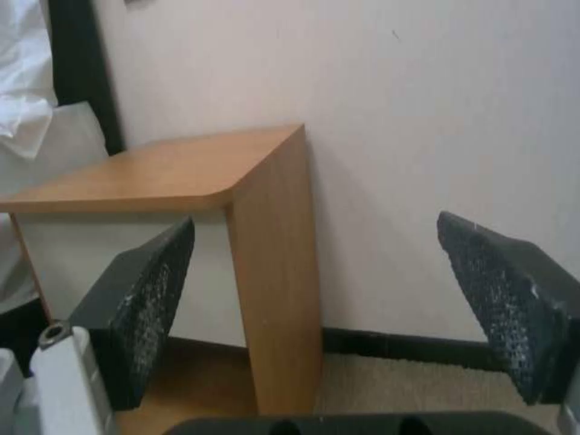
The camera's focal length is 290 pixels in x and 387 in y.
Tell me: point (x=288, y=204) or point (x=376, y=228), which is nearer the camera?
point (x=288, y=204)
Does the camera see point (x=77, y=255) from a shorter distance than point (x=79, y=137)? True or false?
true
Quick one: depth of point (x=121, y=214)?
about 37.4 centimetres
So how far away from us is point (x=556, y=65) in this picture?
about 47.3 centimetres
